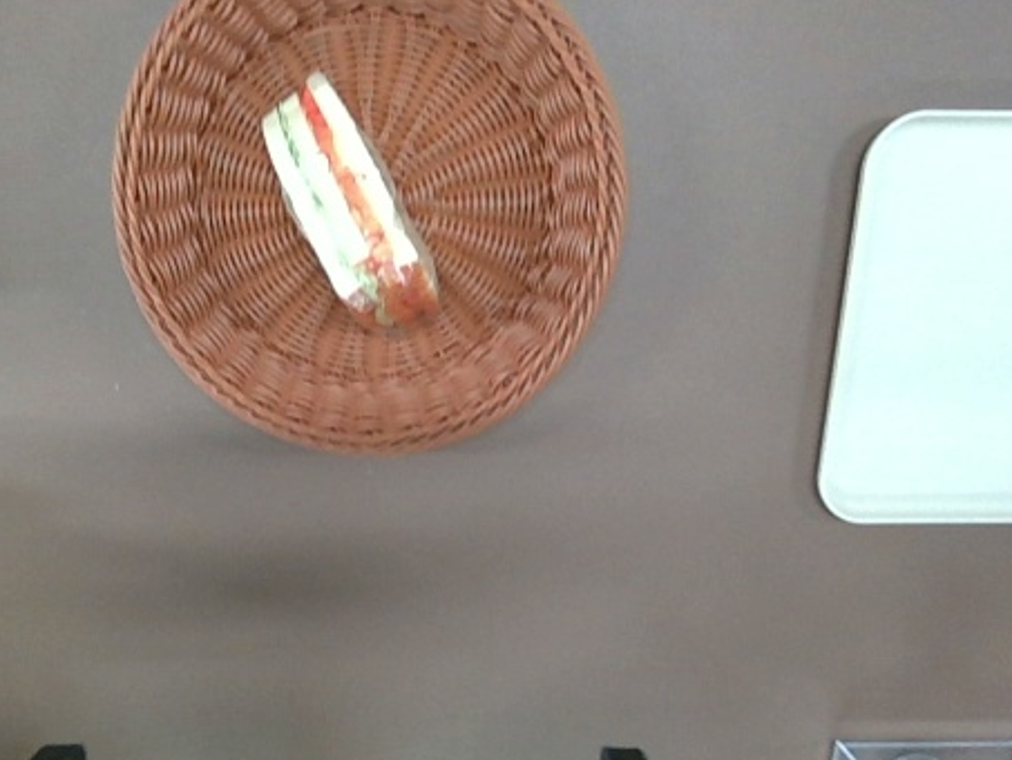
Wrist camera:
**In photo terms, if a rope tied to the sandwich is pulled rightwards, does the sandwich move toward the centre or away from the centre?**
toward the centre

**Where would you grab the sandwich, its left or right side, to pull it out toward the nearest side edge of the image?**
left

